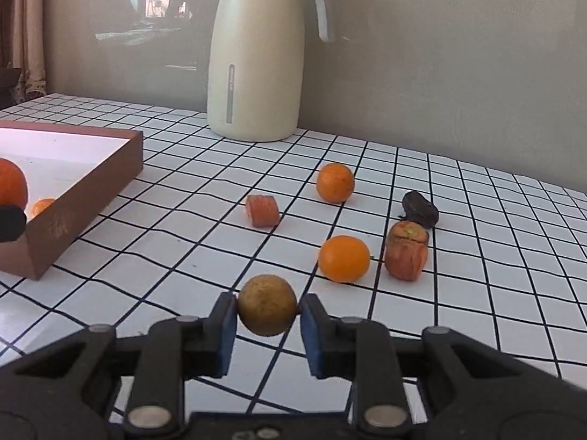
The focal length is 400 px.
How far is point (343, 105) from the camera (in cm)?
61.7
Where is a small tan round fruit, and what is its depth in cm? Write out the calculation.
Position in the image: (265, 302)
Opposite edges: (267, 274), (267, 336)
Apparent span = 336 - 274 = 62 px
True span ≈ 2.2 cm
Distance from the camera = focal length · true span / apparent span = 400 · 2.2 / 62 = 14.2 cm
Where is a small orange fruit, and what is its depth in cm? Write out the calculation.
Position in the image: (343, 256)
Opposite edges: (317, 259), (370, 259)
Apparent span = 370 - 317 = 53 px
True span ≈ 3.7 cm
Distance from the camera = focal length · true span / apparent span = 400 · 3.7 / 53 = 27.9 cm
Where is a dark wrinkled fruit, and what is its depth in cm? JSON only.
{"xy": [420, 210], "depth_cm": 35.7}
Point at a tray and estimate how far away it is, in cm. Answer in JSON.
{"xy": [68, 159], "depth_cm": 43.6}
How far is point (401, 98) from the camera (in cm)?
58.0
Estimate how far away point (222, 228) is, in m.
0.34
